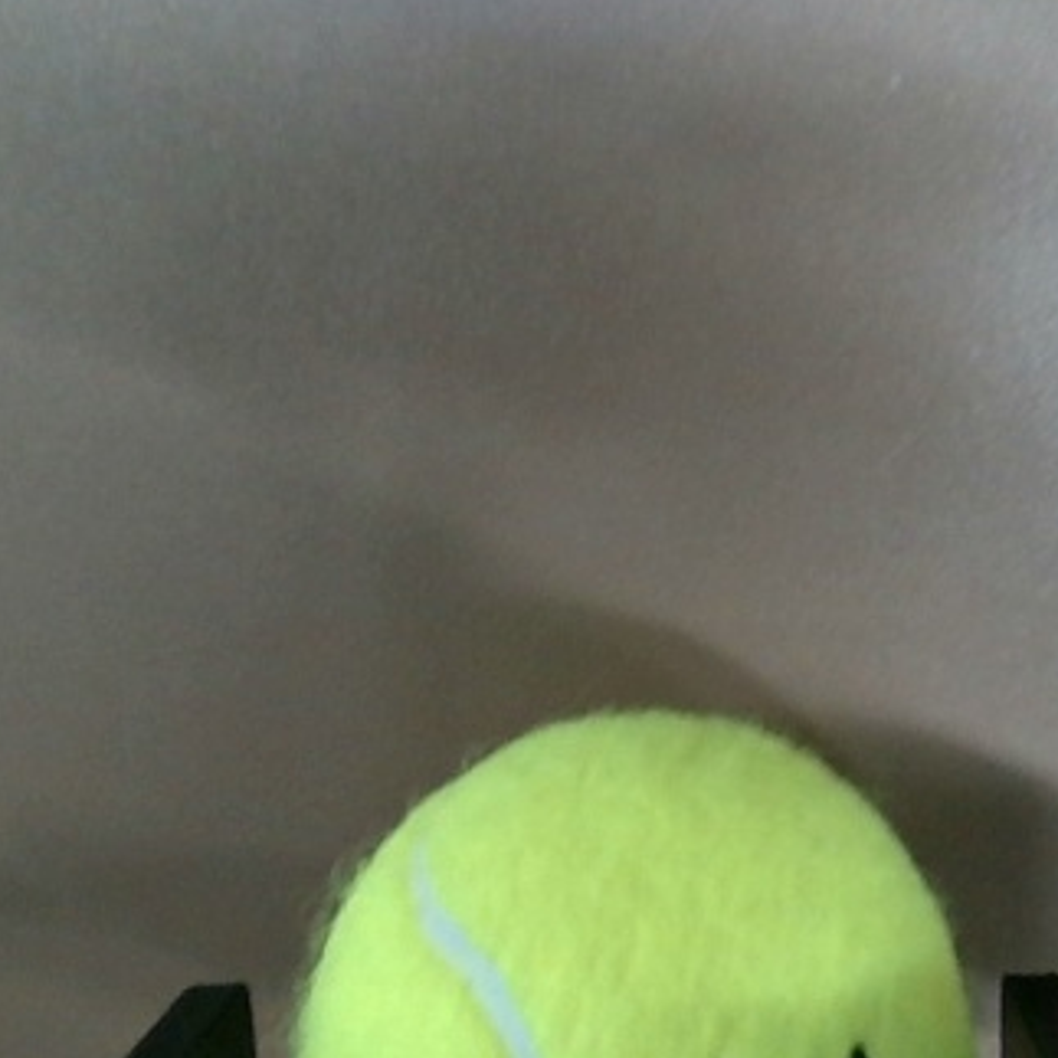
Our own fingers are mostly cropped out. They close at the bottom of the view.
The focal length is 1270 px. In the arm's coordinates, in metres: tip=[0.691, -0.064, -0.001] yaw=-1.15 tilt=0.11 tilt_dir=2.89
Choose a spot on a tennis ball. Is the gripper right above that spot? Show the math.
Tennis ball: at (637, 1046)
Spot straight below the gripper: (632, 1003)
Error right in the picture ≈ 0.008 m
Error up in the picture ≈ 0.030 m (measured parallel to the ground, though from here the point appears below the landing spot)
Picture right, in the arm's axes = (cos(yaw), sin(yaw)) = (cos(-1.15), sin(-1.15)) = (0.408, -0.913)
Picture up, in the arm's axes = (-sin(yaw), cos(yaw)) = (0.913, 0.408)
Move = error right × picture right + error up × picture up = 0.008 × (0.408, -0.913) + 0.030 × (0.913, 0.408) = (0.031, 0.005) m
Target = tip + move = (0.691, -0.064) + (0.031, 0.005) = (0.722, -0.059) m
Length of the move = √(0.031² + 0.005²) = 0.031 m
Lined up (within 0.02 m)? 0.031 ≥ 0.02, so no
